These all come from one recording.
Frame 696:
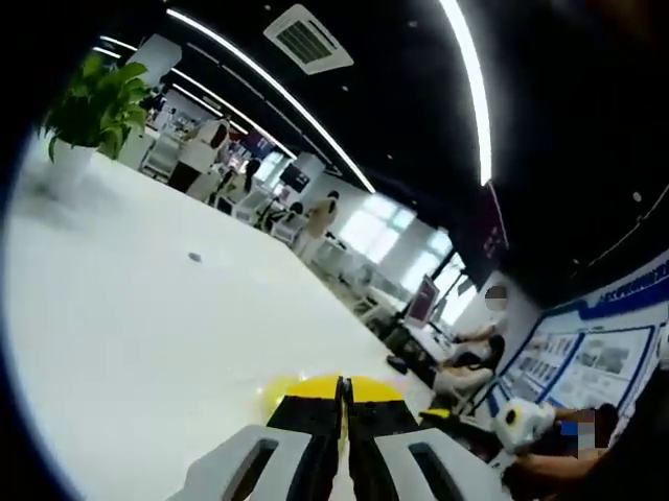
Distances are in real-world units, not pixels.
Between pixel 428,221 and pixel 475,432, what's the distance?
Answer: about 17.0 ft
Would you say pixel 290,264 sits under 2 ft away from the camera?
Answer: nope
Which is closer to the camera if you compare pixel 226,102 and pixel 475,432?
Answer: pixel 475,432
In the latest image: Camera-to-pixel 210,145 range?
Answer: about 6.0 ft
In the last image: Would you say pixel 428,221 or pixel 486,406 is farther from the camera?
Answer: pixel 428,221
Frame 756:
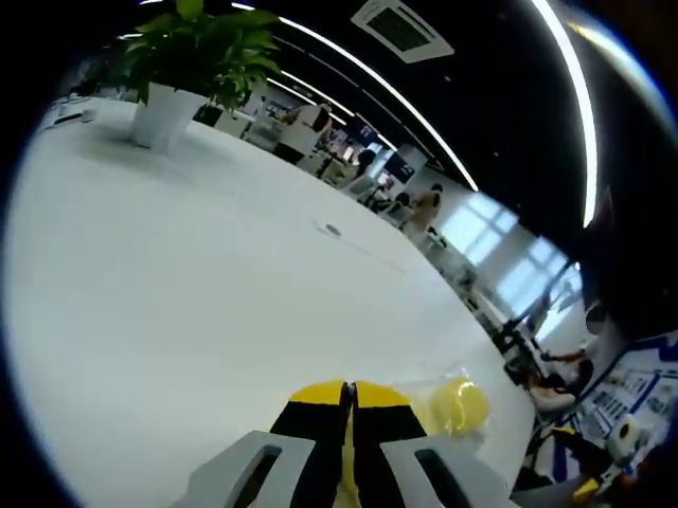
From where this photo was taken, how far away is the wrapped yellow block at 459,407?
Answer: about 0.6 ft
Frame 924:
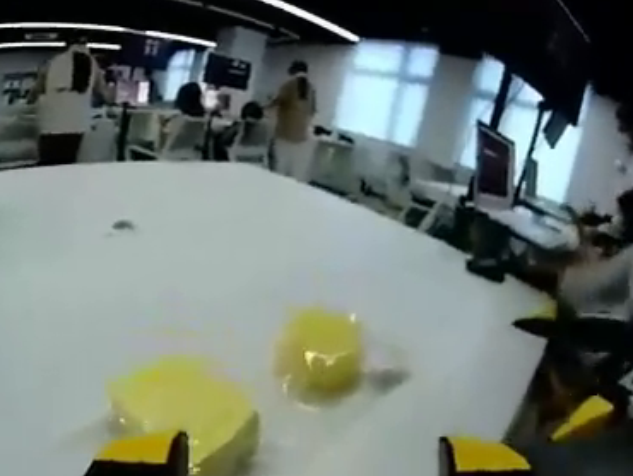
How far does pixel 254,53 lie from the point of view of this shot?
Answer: about 19.5 ft
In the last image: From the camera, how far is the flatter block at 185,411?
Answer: about 0.6 ft
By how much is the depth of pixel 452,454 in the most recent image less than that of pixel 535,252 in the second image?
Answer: 11.0 ft
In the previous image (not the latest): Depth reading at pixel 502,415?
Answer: about 1.0 ft
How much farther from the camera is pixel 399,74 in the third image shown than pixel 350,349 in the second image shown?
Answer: 15.3 ft
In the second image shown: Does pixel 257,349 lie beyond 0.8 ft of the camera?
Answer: nope
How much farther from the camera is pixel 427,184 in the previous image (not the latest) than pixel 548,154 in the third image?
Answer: 7.0 ft
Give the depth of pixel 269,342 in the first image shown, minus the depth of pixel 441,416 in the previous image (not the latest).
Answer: 0.7 ft
